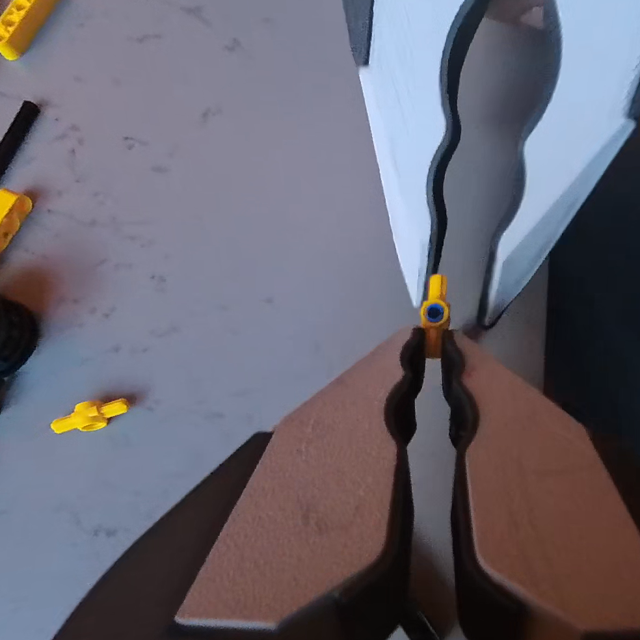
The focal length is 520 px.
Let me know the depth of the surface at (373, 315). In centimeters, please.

18.5 centimeters

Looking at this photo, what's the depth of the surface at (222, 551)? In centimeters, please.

7.5 centimeters

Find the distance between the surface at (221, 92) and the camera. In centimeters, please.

23.2 centimeters

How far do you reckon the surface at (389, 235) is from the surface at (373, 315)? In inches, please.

1.2 inches

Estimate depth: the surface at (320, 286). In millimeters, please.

193 millimeters

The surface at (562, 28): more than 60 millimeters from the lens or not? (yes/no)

Yes

